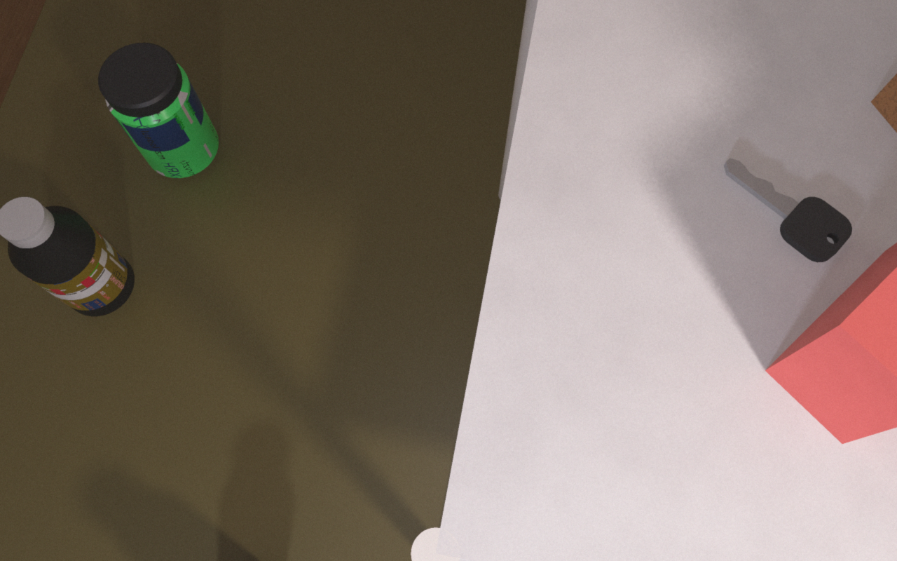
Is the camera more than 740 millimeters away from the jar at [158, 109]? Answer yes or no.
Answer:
No
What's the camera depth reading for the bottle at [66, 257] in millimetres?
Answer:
500 millimeters
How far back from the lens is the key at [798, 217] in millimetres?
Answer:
257 millimeters
